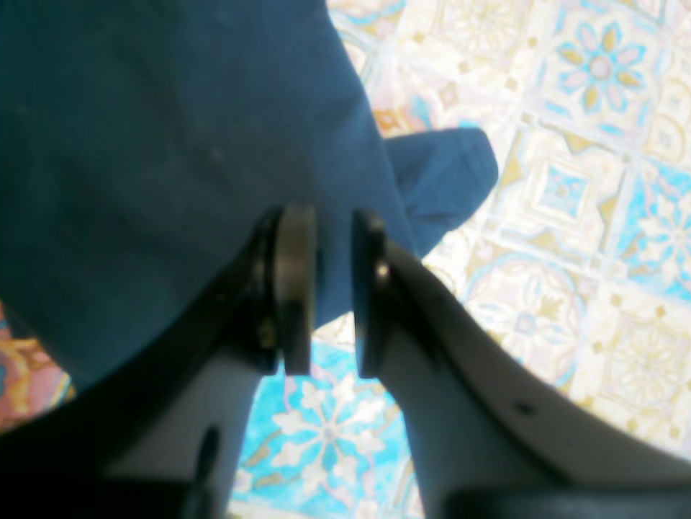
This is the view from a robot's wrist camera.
* **the spot at (365, 494) camera distance:** 21.7 cm.
* **the spot at (122, 299) camera distance:** 17.1 cm.
* **the spot at (445, 269) camera distance:** 23.2 cm.
* **the spot at (10, 392) camera distance:** 17.8 cm.
* **the spot at (22, 253) camera distance:** 16.1 cm.
* **the spot at (147, 35) camera distance:** 17.9 cm.
* **camera depth of the spot at (664, 215):** 26.9 cm.
* **distance between the spot at (365, 494) and the spot at (22, 253):** 20.7 cm.
